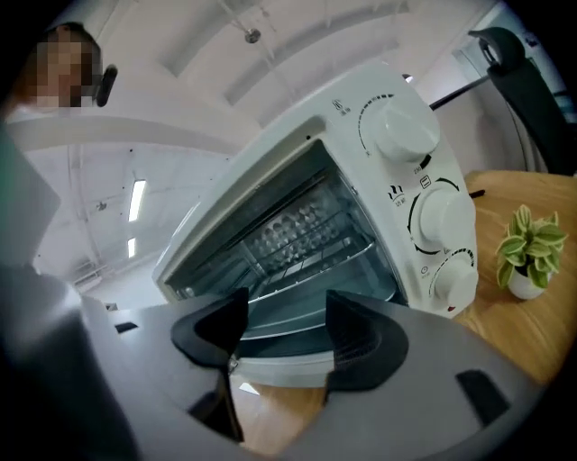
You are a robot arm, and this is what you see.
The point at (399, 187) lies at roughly 6.6 centimetres from the camera.
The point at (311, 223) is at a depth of 34.2 centimetres.
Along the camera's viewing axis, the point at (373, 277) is 14.8 centimetres out.
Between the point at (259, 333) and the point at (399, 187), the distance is 24.2 centimetres.
